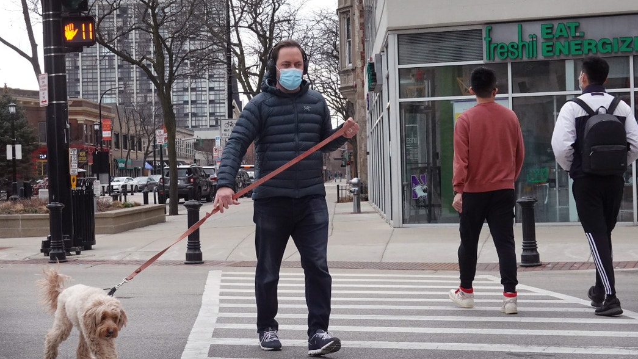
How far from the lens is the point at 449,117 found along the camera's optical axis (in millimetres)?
16844

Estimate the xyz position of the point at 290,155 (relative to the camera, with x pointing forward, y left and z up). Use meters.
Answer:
(5.47, 0.18, 0.15)

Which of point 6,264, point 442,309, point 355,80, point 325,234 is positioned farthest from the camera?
point 355,80

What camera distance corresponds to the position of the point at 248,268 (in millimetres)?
11625

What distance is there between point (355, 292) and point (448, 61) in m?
9.12

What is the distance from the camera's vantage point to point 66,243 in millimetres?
13736

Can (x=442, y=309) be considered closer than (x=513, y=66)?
Yes

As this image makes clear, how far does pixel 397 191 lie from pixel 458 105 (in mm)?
2102

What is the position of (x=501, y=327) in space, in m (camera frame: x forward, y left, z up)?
(6.42, -1.39, -1.13)

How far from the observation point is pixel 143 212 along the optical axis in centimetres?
2158

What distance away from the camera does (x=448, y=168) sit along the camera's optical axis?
1684 cm

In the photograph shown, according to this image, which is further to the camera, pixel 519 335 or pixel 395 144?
pixel 395 144

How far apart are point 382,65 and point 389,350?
15604mm

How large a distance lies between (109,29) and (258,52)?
10634 mm

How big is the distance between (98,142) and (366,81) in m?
53.2

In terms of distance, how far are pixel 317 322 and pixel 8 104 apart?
65.0 metres

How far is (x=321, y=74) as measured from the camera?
5834 cm

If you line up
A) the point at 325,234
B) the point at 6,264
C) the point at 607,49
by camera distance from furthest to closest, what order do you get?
1. the point at 607,49
2. the point at 6,264
3. the point at 325,234

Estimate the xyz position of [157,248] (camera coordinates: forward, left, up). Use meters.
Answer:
(14.51, 2.79, -1.19)

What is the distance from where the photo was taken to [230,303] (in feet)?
26.0

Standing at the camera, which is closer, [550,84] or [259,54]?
[550,84]

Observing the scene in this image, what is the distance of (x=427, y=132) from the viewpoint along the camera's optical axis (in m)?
17.0

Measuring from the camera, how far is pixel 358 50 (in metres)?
35.6
